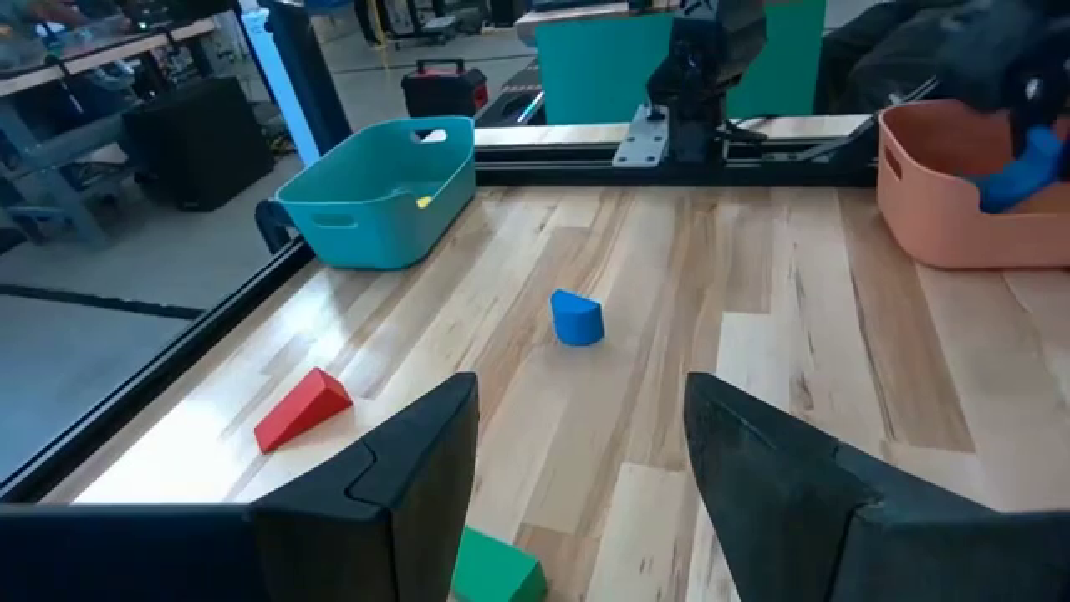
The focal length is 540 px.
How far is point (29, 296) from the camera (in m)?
2.53
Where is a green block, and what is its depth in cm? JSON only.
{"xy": [499, 576], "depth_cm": 24.5}
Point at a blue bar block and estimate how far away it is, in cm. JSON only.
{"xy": [577, 311], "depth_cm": 37.6}
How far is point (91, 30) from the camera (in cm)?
297.6
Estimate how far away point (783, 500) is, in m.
0.07
